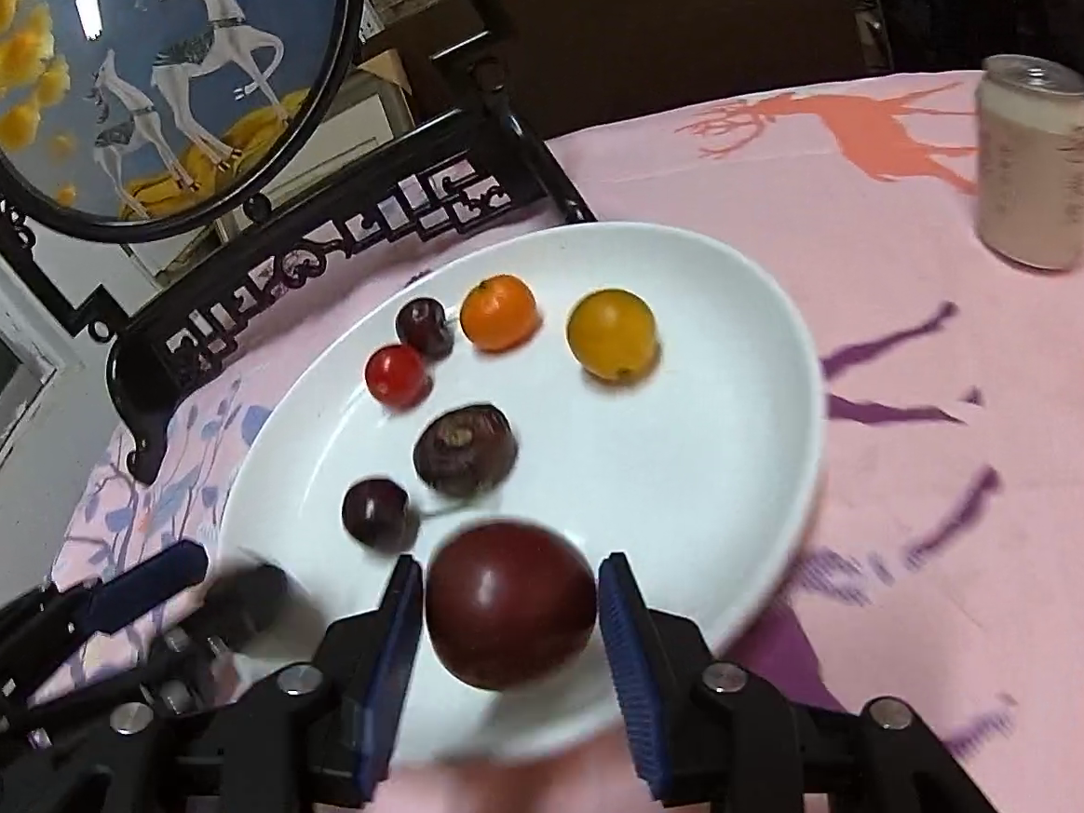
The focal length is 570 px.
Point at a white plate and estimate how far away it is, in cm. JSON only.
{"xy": [693, 470], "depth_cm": 19.2}
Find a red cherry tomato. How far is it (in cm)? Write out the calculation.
Location: (398, 378)
Edge pixels: (380, 348), (413, 405)
Span in pixels = √((413 − 380)² + (405 − 348)²) = 66 px
Actual span ≈ 3.2 cm
Distance = focal length × actual span / span in pixels = 570 × 3.2 / 66 = 27.6 cm
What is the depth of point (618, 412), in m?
0.224
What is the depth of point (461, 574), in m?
0.113
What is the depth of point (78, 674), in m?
0.274
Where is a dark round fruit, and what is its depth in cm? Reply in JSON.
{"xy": [511, 597], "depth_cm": 10.9}
